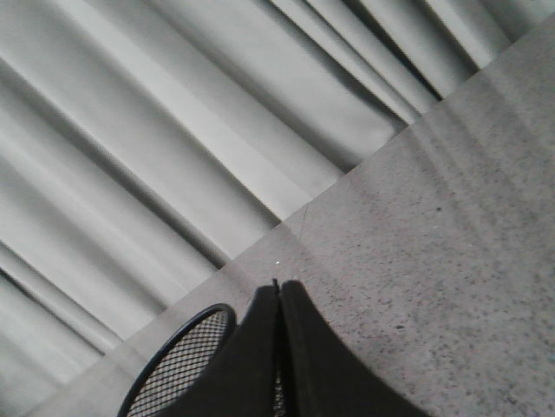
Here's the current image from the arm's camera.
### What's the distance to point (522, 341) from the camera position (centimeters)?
20.9 cm.

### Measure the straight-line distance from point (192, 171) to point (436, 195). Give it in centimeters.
42.0 cm.

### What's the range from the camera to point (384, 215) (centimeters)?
43.1 cm.

